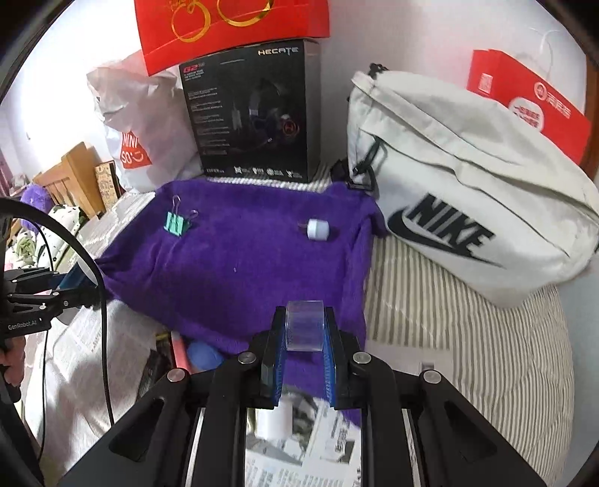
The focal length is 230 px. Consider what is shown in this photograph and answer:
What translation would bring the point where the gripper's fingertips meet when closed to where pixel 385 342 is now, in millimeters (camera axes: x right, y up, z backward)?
(73, -44, -63)

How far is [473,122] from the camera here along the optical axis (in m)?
0.163

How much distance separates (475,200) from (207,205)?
0.349 m

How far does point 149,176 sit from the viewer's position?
1.132 ft

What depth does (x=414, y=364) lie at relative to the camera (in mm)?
171

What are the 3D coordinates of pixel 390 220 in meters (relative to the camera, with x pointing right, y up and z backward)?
(0.100, 0.040, -0.254)

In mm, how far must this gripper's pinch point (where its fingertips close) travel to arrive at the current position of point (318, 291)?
100

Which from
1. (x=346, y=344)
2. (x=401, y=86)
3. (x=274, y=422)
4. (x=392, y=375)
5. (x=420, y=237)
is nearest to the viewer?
(x=392, y=375)

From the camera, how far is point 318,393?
15.6 cm

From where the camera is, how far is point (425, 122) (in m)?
0.185

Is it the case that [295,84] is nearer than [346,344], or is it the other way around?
[346,344]

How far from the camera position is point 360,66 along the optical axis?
265mm

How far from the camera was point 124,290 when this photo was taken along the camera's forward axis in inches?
7.68

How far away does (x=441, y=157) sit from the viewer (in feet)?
0.618

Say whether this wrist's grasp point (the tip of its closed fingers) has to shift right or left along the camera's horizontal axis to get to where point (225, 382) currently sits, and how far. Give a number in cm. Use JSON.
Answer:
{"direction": "left", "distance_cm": 2.5}

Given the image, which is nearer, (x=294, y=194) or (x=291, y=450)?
(x=291, y=450)

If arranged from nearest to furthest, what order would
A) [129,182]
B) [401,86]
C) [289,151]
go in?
[401,86] → [289,151] → [129,182]

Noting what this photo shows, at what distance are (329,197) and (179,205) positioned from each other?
24.0 cm

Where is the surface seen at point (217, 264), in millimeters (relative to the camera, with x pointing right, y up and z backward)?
(-102, -10, -256)

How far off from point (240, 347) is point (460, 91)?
0.325 meters

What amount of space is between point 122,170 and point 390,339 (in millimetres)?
537

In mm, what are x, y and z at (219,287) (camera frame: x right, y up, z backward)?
(-92, -35, -235)

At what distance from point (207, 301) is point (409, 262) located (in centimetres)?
23.3

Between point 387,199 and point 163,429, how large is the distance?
262mm

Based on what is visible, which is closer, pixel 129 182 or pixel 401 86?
pixel 401 86

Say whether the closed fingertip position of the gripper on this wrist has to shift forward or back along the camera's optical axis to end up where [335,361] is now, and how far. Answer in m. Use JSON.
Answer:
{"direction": "back", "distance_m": 0.056}

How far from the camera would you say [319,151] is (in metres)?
0.401
